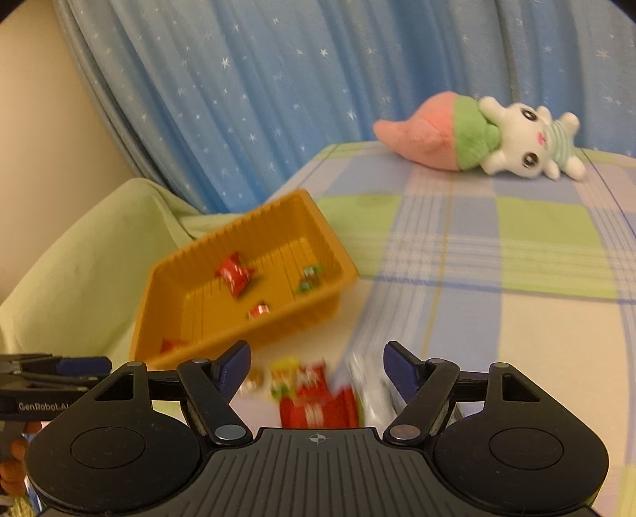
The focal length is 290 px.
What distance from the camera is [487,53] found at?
38.0cm

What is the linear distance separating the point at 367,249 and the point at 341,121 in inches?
19.10

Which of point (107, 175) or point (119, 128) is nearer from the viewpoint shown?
point (119, 128)

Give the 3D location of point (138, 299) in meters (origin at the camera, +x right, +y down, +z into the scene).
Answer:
(-0.742, 0.098, 1.075)

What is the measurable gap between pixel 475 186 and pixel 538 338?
273 millimetres

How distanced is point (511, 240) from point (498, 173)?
17.2 centimetres

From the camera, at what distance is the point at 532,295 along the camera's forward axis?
0.808 feet

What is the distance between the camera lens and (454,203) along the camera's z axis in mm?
388

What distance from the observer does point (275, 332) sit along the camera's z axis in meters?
0.305

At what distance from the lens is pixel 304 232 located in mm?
426

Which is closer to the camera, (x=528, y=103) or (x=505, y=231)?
(x=505, y=231)

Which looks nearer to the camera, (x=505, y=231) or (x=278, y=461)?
(x=278, y=461)

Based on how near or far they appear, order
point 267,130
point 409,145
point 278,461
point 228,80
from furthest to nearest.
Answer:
point 267,130 > point 228,80 > point 409,145 > point 278,461

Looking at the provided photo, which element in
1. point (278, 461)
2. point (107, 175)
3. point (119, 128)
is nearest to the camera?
point (278, 461)

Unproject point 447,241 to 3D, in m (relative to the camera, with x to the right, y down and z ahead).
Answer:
(0.161, -0.042, 0.340)

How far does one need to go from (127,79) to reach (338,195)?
3.461 ft

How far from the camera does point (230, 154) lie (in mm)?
1008

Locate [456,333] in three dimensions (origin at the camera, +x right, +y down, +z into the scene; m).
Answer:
(0.131, 0.054, 0.255)

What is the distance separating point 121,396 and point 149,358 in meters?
0.279

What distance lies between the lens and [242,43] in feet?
2.036

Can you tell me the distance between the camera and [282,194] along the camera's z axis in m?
0.586

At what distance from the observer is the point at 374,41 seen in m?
0.504

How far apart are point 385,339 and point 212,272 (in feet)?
0.926
